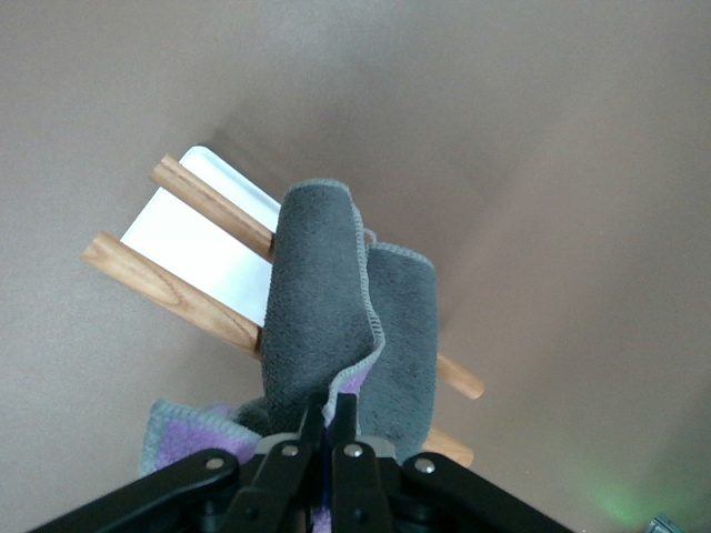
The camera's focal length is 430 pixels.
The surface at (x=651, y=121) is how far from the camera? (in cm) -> 42.5 centimetres.
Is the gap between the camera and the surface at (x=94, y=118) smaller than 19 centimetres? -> Nope.
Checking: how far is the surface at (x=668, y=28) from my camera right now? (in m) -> 0.409 metres.
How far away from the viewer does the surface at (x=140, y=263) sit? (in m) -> 0.184 metres.
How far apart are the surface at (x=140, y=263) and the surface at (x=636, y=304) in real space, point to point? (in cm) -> 48.7 centimetres.
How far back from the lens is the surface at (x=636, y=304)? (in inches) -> 18.3 inches.
